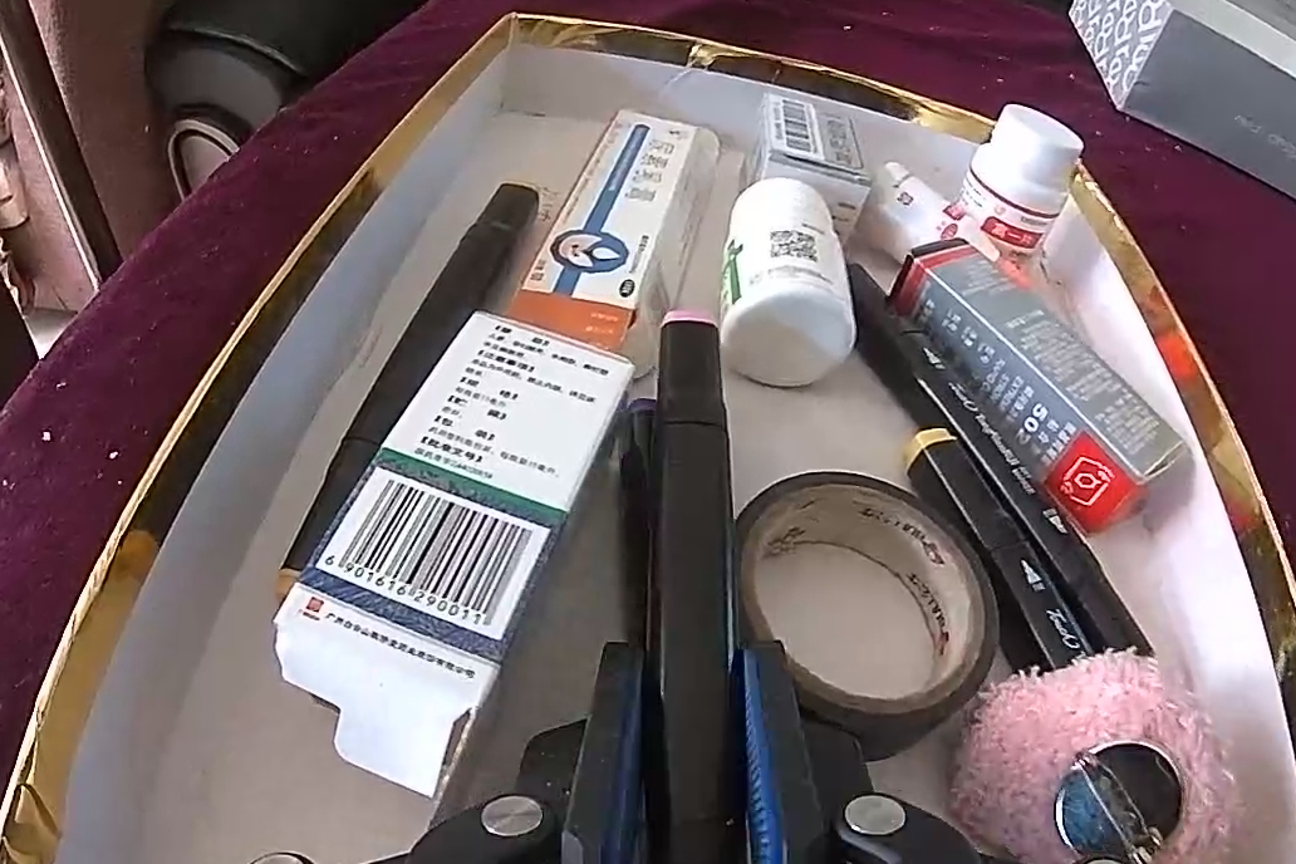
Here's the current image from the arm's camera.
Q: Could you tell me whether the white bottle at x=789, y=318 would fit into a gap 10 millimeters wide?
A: no
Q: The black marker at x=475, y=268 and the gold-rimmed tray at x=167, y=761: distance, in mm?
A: ~135 millimeters
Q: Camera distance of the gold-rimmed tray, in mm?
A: ~107 millimeters
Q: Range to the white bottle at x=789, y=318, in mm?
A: ~178 millimeters
